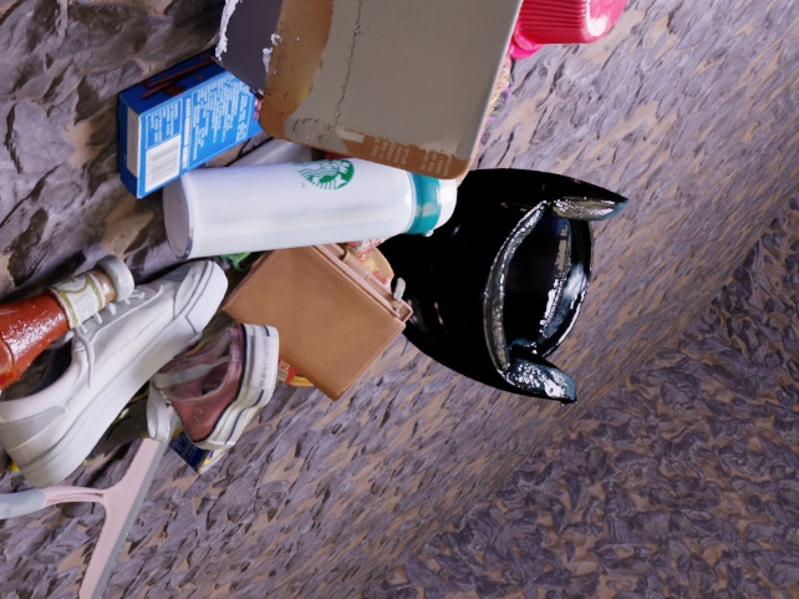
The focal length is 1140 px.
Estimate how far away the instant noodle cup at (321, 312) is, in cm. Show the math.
Edge pixels: (279, 375), (392, 269)
Physical size parallel to the image plane ≈ 14.4 cm
Size in pixels = √((392 − 279)² + (375 − 269)²) = 155 px
Distance from the camera = focal length × physical size ÷ size in pixels = 1140 × 14.4 ÷ 155 = 105.9 cm
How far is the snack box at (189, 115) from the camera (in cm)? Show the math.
Edge pixels: (119, 171), (255, 96)
Physical size parallel to the image plane ≈ 10.9 cm
Size in pixels = √((255 − 119)² + (171 − 96)²) = 155 px
Distance from the camera = focal length × physical size ÷ size in pixels = 1140 × 10.9 ÷ 155 = 80.2 cm
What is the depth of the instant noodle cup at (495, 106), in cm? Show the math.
Edge pixels: (324, 158), (512, 57)
Physical size parallel to the image plane ≈ 18.5 cm
Size in pixels = √((512 − 324)² + (158 − 57)²) = 213 px
Distance from the camera = focal length × physical size ÷ size in pixels = 1140 × 18.5 ÷ 213 = 99.0 cm
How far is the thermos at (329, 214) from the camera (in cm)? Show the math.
Edge pixels: (163, 216), (458, 184)
Physical size parallel to the image plane ≈ 22.6 cm
Size in pixels = √((458 − 163)² + (216 − 184)²) = 297 px
Distance from the camera = focal length × physical size ÷ size in pixels = 1140 × 22.6 ÷ 297 = 86.7 cm
